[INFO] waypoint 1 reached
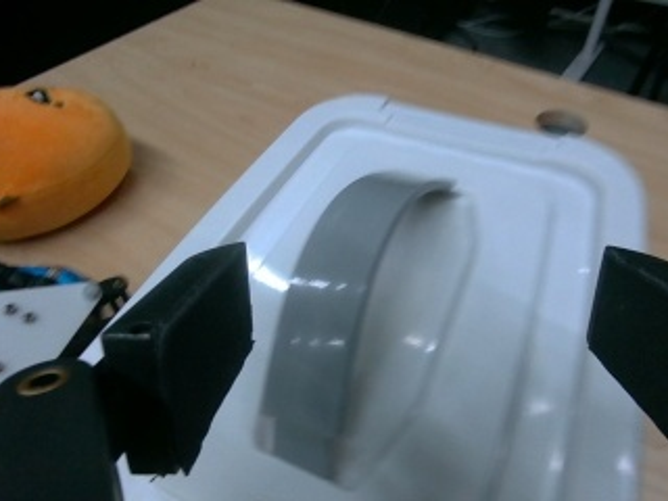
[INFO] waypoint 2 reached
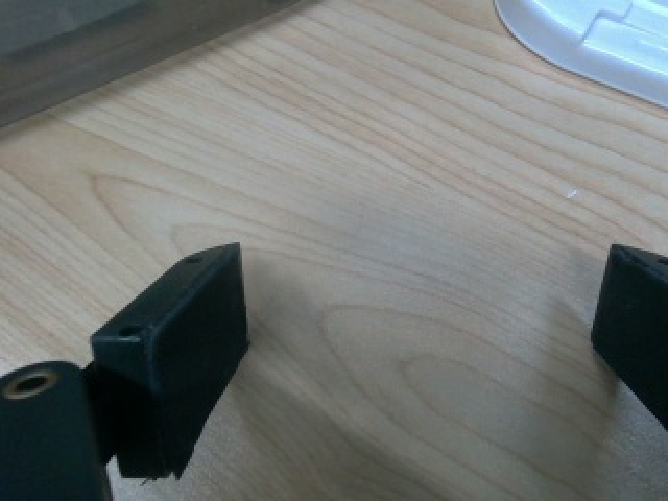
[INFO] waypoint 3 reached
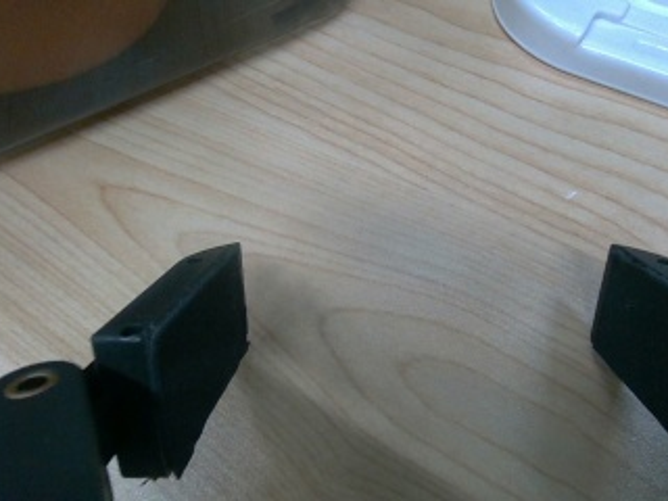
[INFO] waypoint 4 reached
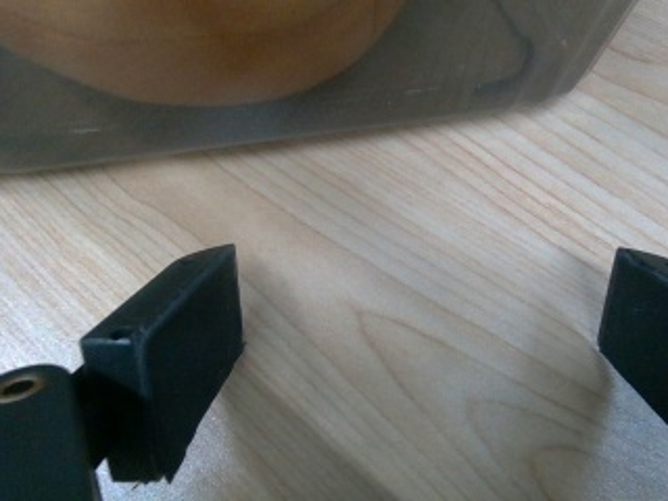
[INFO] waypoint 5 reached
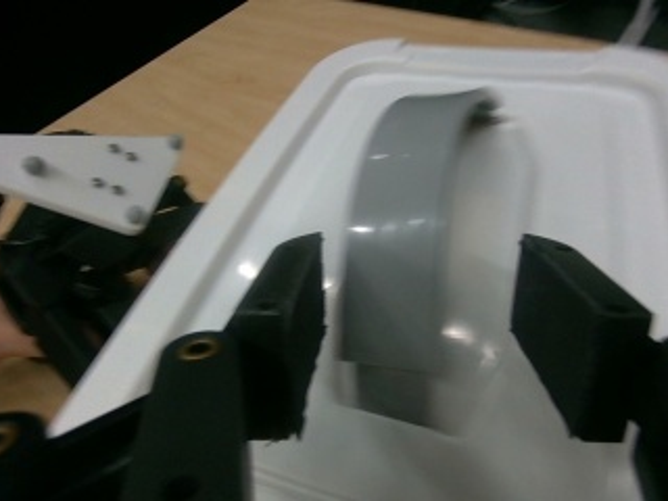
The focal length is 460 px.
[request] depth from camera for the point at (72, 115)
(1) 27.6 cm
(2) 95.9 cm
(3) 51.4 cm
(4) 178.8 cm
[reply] (3) 51.4 cm
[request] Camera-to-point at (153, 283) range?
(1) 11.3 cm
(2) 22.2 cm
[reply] (2) 22.2 cm
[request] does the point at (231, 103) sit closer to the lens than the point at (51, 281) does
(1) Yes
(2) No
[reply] (2) No
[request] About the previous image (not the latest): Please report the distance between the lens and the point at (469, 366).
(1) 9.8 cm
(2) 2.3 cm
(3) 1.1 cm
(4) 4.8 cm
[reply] (1) 9.8 cm
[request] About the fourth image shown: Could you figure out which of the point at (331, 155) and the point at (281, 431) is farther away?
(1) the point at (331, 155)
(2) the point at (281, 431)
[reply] (1) the point at (331, 155)
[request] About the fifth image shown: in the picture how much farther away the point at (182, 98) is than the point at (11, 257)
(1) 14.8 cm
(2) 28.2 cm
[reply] (2) 28.2 cm
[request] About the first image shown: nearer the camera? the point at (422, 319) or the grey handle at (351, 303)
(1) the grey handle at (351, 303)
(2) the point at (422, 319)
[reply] (1) the grey handle at (351, 303)
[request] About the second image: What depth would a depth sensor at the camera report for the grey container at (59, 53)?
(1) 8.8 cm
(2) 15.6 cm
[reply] (2) 15.6 cm
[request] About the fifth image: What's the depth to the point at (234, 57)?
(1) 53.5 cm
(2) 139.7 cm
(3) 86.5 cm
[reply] (1) 53.5 cm
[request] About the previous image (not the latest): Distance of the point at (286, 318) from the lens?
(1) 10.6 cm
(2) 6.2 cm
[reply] (1) 10.6 cm
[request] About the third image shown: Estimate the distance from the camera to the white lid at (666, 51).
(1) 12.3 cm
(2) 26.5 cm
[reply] (1) 12.3 cm
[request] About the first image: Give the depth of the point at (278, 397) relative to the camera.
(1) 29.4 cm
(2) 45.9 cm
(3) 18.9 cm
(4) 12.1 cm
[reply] (4) 12.1 cm
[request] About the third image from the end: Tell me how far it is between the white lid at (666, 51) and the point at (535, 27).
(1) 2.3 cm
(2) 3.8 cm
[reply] (2) 3.8 cm
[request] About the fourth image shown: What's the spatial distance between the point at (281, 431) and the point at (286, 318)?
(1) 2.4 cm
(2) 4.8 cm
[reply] (1) 2.4 cm
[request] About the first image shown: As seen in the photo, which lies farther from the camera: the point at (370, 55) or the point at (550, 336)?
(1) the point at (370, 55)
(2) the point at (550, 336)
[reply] (1) the point at (370, 55)
